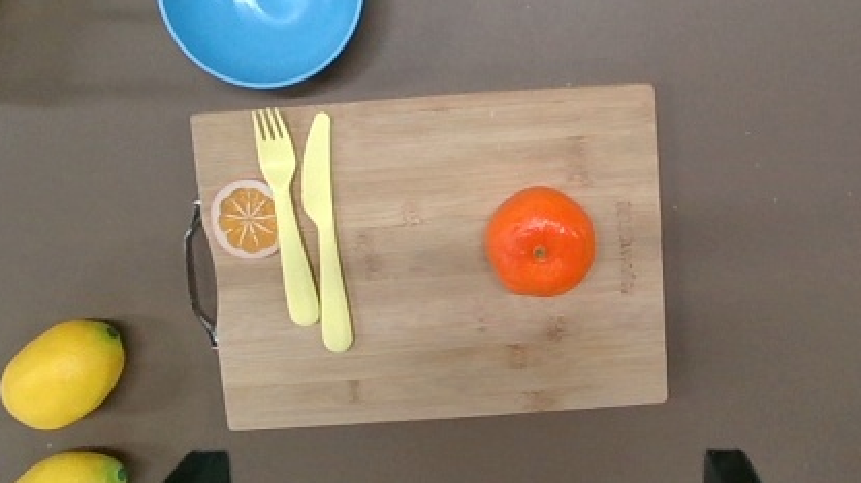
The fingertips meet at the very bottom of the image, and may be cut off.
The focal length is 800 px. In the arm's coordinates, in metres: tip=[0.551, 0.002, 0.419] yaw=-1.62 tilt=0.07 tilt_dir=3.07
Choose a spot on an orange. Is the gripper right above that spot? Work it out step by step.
Orange: at (539, 230)
Going straight down, the gripper lands at: (507, 164)
Gap right in the image ≈ 0.021 m
Gap up in the image ≈ -0.034 m
Image right, in the arm's axes = (cos(yaw), sin(yaw)) = (cos(-1.62), sin(-1.62)) = (-0.049, -0.999)
Image up, in the arm's axes = (-sin(yaw), cos(yaw)) = (0.999, -0.049)
Move = gap right × image right + gap up × image up = 0.021 × (-0.049, -0.999) + (-0.034) × (0.999, -0.049) = (-0.035, -0.019) m
Target = tip + move = (0.551, 0.002) + (-0.035, -0.019) = (0.516, -0.017) m
Length of the move = √((-0.035)² + (-0.019)²) = 0.040 m
Lined up (within 0.02 m)? 0.040 ≥ 0.02, so no
